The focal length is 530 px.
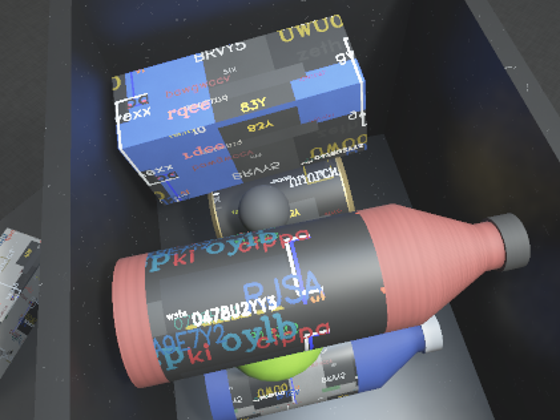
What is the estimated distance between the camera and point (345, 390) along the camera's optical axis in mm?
373

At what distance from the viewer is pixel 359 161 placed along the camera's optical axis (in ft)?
1.707

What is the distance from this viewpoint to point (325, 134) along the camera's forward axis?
0.385 metres

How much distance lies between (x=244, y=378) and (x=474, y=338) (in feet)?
0.590

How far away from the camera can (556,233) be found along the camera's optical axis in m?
0.268

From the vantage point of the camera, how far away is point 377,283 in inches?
9.79

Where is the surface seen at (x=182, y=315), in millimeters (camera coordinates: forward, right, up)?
(243, -44, -48)

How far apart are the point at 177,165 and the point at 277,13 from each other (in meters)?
0.132

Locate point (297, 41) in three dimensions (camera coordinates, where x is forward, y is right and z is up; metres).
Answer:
(0.364, 0.012, 0.117)

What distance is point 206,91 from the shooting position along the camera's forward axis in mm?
357

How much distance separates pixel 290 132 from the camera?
0.372 metres

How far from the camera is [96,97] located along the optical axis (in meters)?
0.343
